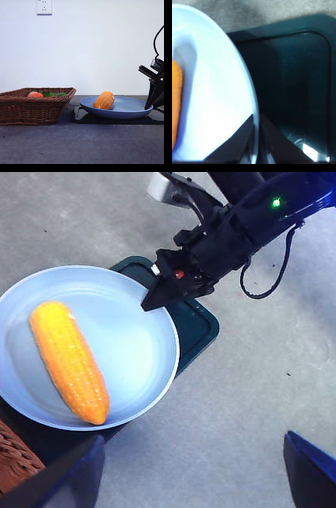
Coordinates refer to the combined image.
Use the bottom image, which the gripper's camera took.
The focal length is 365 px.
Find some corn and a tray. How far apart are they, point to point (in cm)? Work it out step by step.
Corn: at (68, 361), depth: about 37.6 cm
Tray: at (202, 322), depth: about 49.0 cm
Difference across the image: about 14.8 cm
Depth difference = 49.0 - 37.6 = 11.4 cm
Distance = sqrt(difference across the image^2 + depth difference^2) = sqrt(14.8^2 + 11.4^2) = 18.7 cm
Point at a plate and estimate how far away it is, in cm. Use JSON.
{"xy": [133, 338], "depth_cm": 45.1}
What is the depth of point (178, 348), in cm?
43.4
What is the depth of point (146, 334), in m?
0.457
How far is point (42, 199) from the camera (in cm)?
53.5
